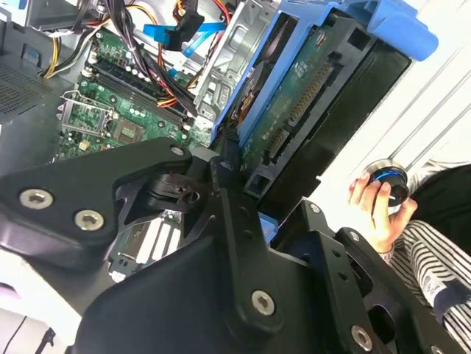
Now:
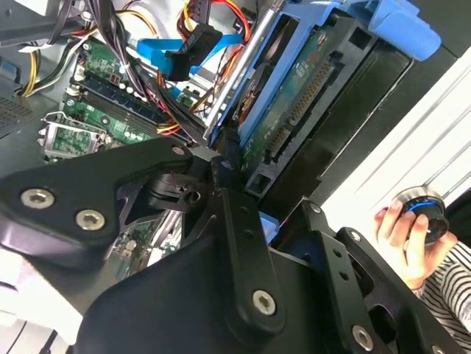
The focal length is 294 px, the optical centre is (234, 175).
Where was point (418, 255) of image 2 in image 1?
[383, 218]
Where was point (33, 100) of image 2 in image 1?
[52, 81]
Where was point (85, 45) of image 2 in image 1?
[97, 34]
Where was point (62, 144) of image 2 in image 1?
[76, 120]
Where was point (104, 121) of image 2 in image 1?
[112, 99]
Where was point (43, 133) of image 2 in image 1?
[61, 108]
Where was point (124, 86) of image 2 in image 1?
[130, 69]
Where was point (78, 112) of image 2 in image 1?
[90, 91]
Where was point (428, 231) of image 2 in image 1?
[392, 197]
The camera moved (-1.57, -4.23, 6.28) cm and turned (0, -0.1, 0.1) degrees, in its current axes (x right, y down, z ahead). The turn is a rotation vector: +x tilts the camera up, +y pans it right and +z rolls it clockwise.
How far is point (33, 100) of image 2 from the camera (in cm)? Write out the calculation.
Same point in image 1: (52, 81)
Lens distortion: small
Without the rotation = (52, 81) rotated by (0, 0.1, -0.1) degrees = (53, 81)
Shift in x = 53 - 33 = 20 px
Pixels from centre = 53 - 234 = -181 px
Depth = (focal length × move right - pixels from centre × move ahead) / shift = (294 × (-1.57) - (-181) × 6.28) / 20 = (-461.58 - (-1136.68)) / 20 = 675.1 / 20 = 33.8 cm
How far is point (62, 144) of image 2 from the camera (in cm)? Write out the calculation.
Same point in image 1: (76, 120)
Lens distortion: small
Without the rotation = (76, 120) rotated by (0, 0.1, -0.1) degrees = (77, 120)
Shift in y = 120 - 144 = -24 px
Pixels from centre = 120 - 175 = -55 px
Depth = (focal length × move down - pixels from centre × move ahead) / shift = (294 × (-4.23) - (-55) × 6.28) / (-24) = (-1243.62 - (-345.4)) / (-24) = -898.22 / (-24) = 37.4 cm
